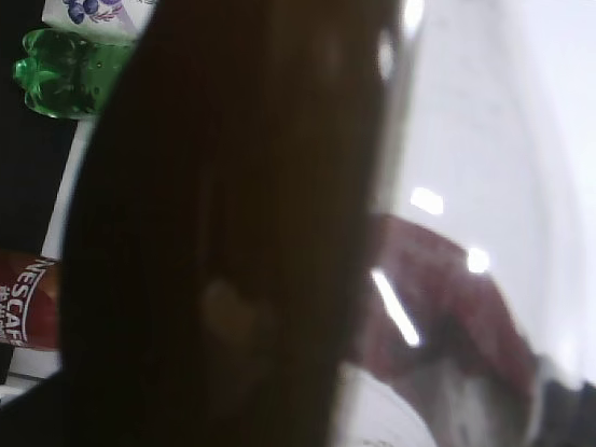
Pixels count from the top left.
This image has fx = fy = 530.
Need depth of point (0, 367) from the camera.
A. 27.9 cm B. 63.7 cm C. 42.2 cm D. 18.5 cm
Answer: C
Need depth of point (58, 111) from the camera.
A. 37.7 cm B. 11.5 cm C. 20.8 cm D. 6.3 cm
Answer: A
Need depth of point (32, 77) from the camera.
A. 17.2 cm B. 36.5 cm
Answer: B
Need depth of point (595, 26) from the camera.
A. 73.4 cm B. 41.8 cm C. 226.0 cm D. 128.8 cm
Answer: B
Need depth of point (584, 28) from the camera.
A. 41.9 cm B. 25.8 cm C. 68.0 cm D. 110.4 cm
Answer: A
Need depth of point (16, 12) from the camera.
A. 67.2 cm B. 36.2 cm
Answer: B
